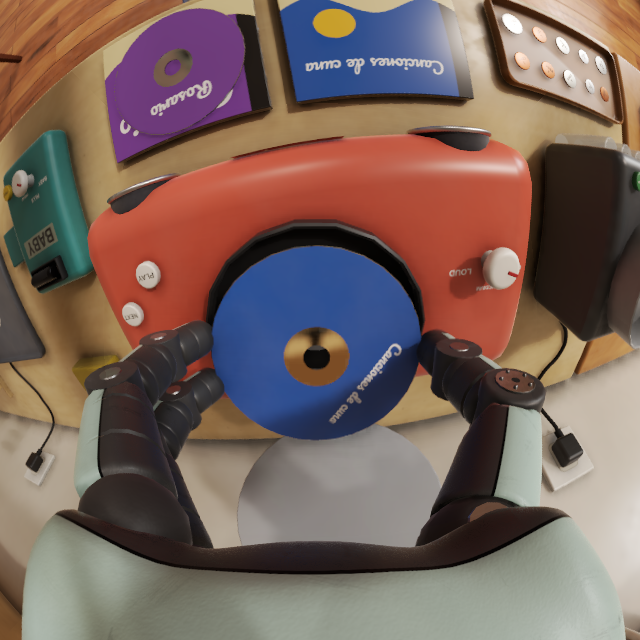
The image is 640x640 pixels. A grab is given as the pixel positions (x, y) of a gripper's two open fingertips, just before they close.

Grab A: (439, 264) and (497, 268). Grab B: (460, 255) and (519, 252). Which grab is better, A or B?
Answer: B

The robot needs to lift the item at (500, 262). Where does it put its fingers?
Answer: [[472, 292], [508, 229]]

